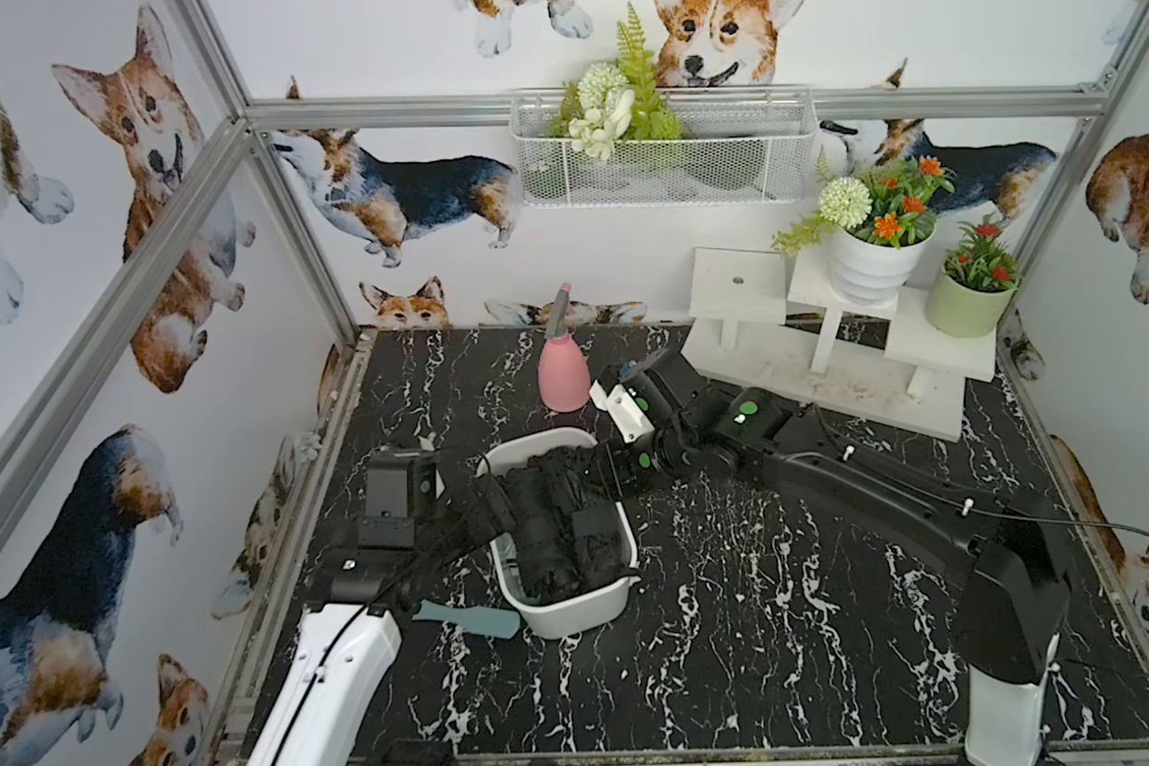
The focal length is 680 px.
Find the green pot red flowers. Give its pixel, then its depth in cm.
(969, 292), 94.2 cm
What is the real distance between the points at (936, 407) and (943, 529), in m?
0.668
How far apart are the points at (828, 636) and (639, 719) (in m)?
0.262
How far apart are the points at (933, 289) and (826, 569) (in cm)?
43.2
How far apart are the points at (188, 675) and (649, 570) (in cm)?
57.8
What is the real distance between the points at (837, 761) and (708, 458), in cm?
46.3
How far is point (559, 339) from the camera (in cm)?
102.8
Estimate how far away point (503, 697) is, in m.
0.835
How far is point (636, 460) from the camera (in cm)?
71.3
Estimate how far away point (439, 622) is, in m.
0.893
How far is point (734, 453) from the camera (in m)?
0.590
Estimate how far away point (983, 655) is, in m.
0.514
